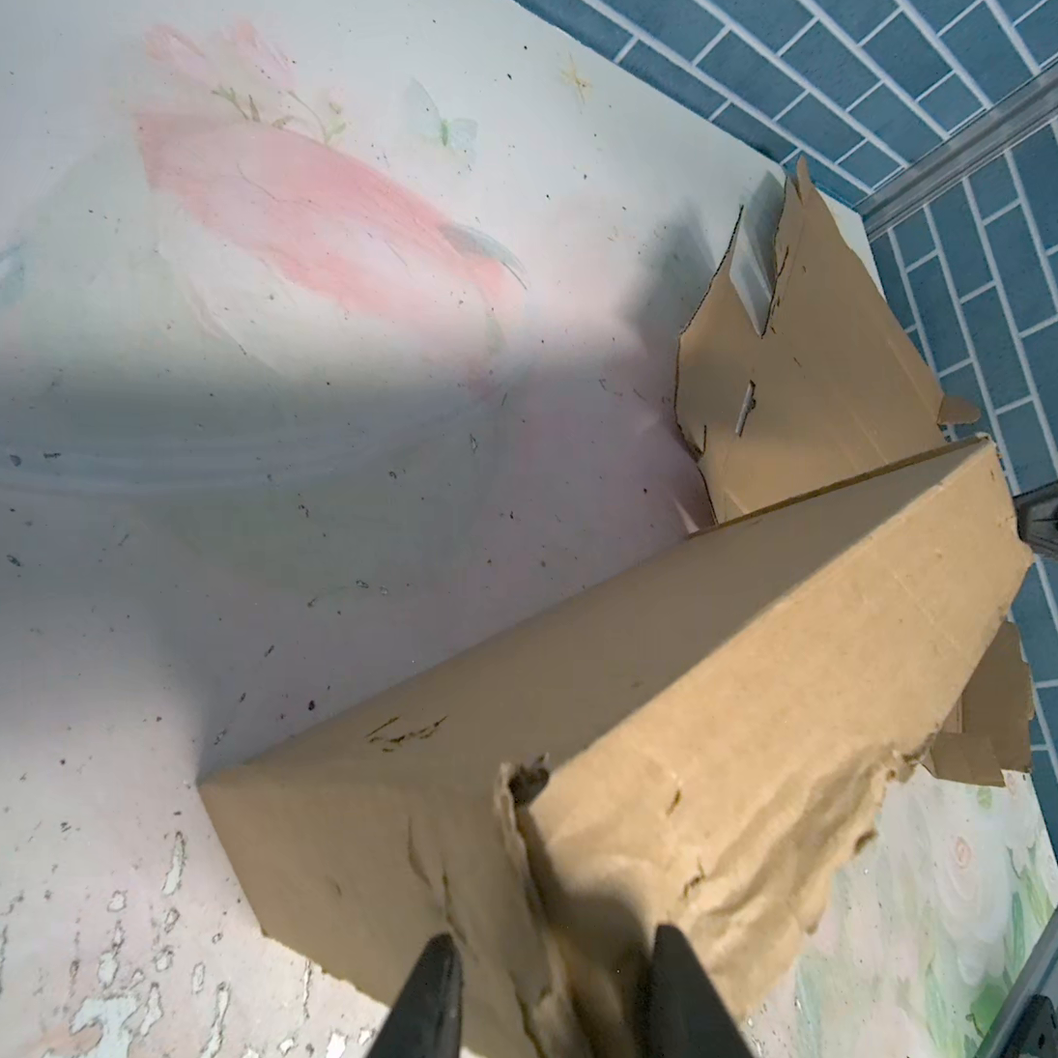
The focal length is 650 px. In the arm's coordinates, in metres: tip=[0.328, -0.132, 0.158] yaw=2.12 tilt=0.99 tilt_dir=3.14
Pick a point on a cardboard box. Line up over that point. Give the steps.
Cardboard box: at (641, 767)
Where the gripper would land: (541, 959)
Gap right in the image ≈ 0.012 m
Gap up in the image ≈ 0.025 m
Image right, in the arm's axes = (cos(yaw), sin(yaw)) = (cos(2.12), sin(2.12)) = (-0.522, 0.853)
Image up, in the arm's axes = (-sin(yaw), cos(yaw)) = (-0.853, -0.522)
Move = gap right · image right + gap up · image up = 0.012 · (-0.522, 0.853) + 0.025 · (-0.853, -0.522) = (-0.028, -0.003) m
New position = tip + move = (0.328, -0.132) + (-0.028, -0.003) = (0.300, -0.135) m
Distance to move = √((-0.028)² + (-0.003)²) = 0.028 m
Lined up to begin with (within 0.02 m)? 0.028 ≥ 0.02, so no
